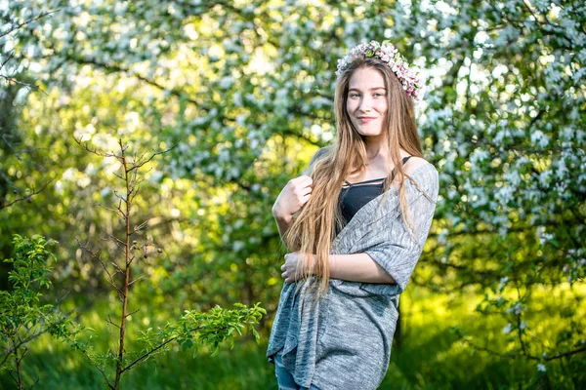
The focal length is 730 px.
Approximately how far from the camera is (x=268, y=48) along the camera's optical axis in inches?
203

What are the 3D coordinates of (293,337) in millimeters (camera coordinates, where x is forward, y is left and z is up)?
(2375, -2, -467)

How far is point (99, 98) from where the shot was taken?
20.2ft

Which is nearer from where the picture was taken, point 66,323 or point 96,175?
point 66,323

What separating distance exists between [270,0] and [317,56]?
2.08 ft

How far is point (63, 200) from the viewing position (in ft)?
20.9

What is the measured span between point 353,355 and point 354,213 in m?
0.46

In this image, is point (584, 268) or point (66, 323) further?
point (584, 268)

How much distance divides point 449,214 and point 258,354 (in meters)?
1.80

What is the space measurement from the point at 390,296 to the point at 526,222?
6.66ft

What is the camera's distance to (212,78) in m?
5.15

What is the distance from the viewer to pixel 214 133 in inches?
181

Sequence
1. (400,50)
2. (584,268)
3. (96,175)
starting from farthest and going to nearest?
(96,175) → (400,50) → (584,268)

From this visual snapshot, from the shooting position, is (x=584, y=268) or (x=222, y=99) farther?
(x=222, y=99)

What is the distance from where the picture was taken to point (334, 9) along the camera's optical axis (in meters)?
4.54

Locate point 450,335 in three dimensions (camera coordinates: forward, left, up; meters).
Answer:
(5.24, -1.14, -1.02)

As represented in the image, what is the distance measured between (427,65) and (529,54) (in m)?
0.56

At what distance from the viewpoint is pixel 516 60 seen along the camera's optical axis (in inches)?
157

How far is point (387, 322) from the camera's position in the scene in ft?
7.77

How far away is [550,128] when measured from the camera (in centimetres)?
351

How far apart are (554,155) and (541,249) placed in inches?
18.2

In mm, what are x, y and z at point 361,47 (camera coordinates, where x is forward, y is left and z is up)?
(2619, -248, 533)

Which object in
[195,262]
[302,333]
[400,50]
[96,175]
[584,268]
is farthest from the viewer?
[96,175]
